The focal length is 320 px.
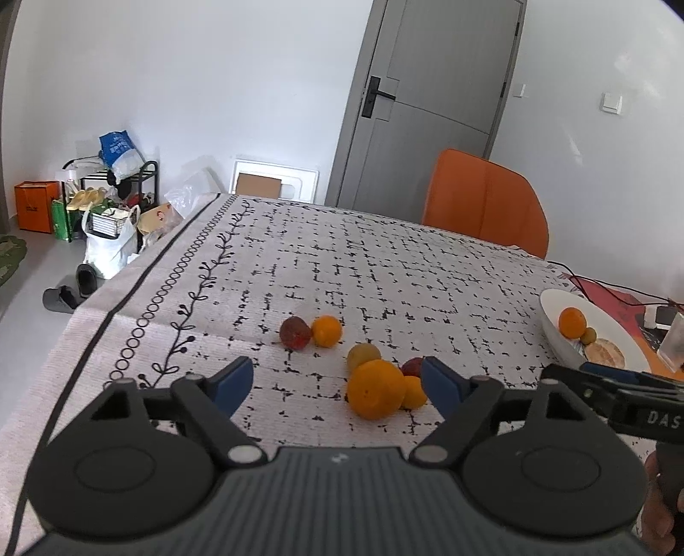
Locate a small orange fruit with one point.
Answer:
(413, 391)

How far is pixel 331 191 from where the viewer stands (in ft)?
5.690

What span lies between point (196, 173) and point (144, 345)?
1523mm

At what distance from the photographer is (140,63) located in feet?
3.901

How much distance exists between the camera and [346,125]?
5.051ft

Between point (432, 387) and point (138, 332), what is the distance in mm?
212

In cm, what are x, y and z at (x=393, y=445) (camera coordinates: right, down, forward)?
(3.5, 10.3, 18.6)

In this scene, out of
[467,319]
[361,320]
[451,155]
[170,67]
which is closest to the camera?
[361,320]

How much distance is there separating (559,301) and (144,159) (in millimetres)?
1999

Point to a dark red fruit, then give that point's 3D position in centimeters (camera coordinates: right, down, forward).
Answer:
(294, 332), at (-3.4, 3.5, 23.4)

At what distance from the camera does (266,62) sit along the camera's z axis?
1.320 meters

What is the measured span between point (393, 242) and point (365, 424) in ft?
1.050

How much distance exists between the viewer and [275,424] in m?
0.179

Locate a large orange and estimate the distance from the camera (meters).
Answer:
(375,394), 0.189 meters

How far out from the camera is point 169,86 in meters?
1.307

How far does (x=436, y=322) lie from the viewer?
31.4cm

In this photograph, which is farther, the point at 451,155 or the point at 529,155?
the point at 529,155

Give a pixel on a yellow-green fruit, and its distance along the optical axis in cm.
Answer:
(362, 355), 22.4 cm

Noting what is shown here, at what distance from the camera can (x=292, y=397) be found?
20.2cm

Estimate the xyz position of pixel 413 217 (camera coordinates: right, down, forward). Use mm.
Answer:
(440, -410, 1857)

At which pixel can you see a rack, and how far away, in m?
(155, 187), 1.589 m

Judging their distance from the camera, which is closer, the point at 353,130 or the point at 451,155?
the point at 451,155
